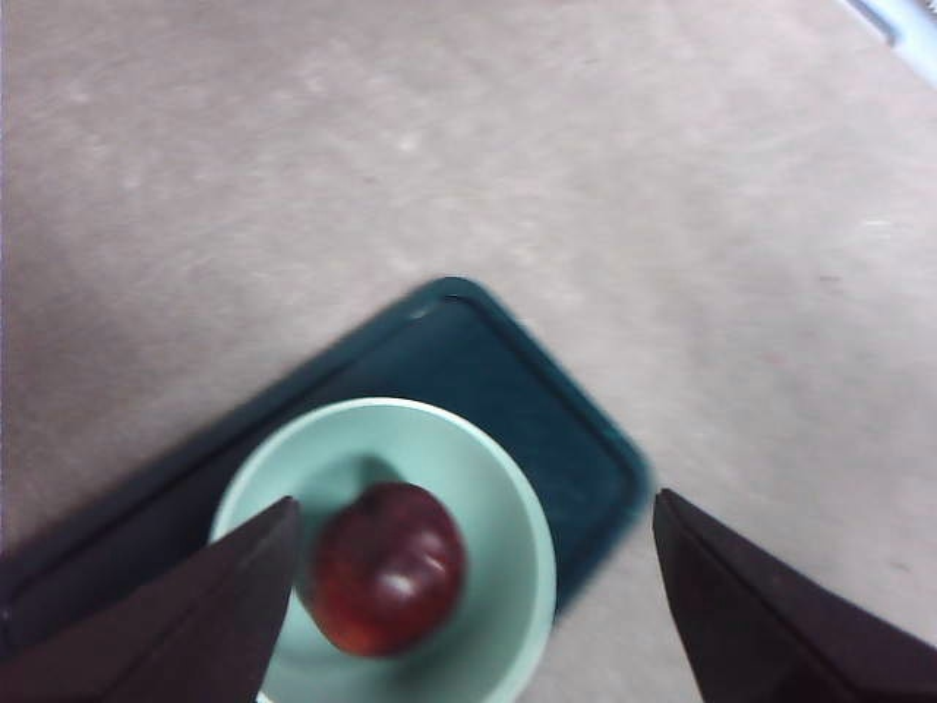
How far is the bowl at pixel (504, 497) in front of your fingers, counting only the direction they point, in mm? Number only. 133
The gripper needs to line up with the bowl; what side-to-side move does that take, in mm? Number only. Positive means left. -9
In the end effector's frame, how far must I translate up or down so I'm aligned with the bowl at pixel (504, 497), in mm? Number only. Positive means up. -82
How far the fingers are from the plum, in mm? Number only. 142
